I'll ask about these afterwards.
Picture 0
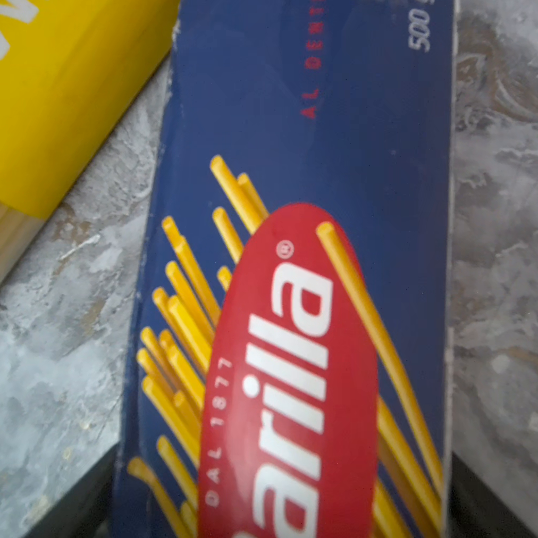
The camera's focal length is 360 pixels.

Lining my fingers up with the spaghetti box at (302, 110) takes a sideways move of 0.007 m right.
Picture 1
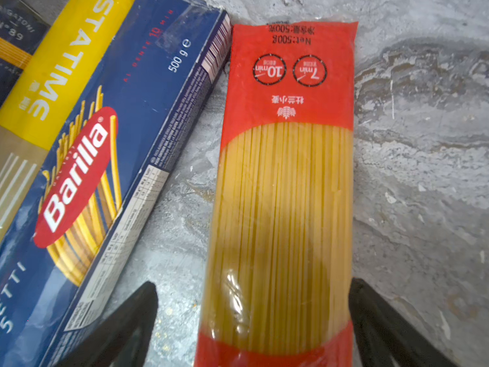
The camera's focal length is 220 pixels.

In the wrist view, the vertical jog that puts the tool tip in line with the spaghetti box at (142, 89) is 0.068 m up.
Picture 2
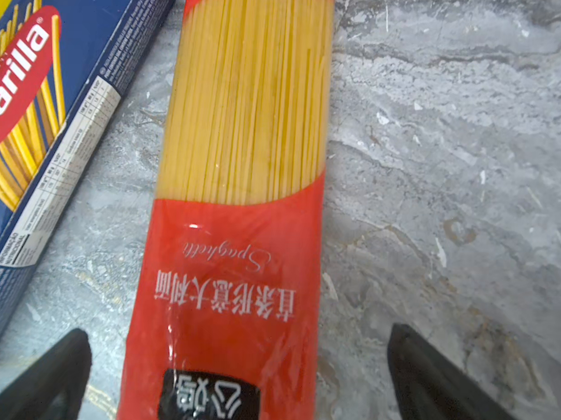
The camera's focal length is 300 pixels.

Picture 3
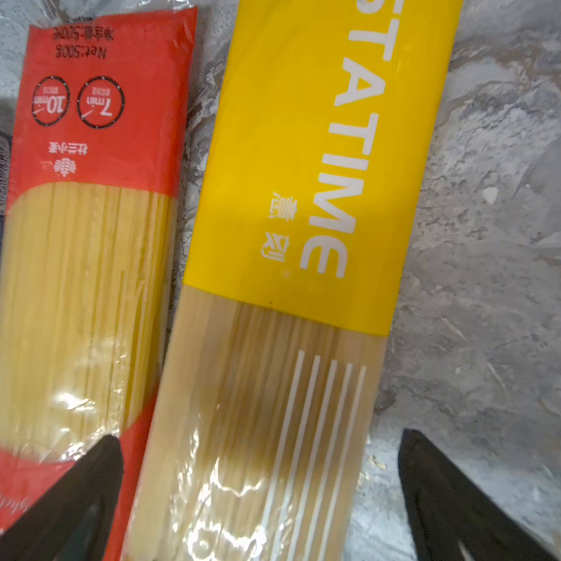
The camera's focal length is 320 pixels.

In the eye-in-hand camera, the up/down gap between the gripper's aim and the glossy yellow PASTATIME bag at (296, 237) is 0.046 m up.
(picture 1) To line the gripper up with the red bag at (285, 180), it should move 0.022 m right and 0.026 m up.
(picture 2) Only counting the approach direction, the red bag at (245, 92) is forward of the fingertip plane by 0.086 m.
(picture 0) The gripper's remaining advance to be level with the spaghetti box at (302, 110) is 0.019 m.
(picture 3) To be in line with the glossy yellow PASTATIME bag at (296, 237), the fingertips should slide 0.016 m right.
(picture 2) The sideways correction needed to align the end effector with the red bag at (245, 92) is 0.007 m right.
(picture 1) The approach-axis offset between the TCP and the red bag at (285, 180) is 0.046 m.
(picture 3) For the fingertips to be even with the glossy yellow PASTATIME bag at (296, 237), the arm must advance 0.043 m.
